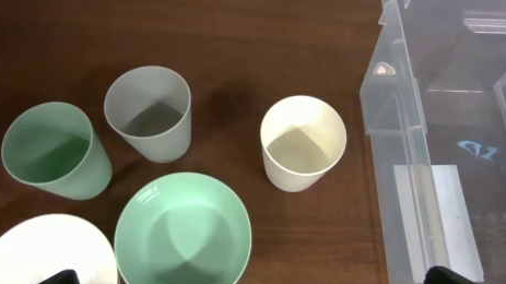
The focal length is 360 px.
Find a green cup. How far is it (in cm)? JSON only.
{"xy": [53, 152], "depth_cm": 35.6}
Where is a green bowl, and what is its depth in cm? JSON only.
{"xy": [184, 225], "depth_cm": 36.0}
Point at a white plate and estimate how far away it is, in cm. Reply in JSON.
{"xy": [55, 243], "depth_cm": 32.8}
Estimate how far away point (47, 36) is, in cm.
45.1
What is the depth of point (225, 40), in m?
0.457
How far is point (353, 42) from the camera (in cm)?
46.4
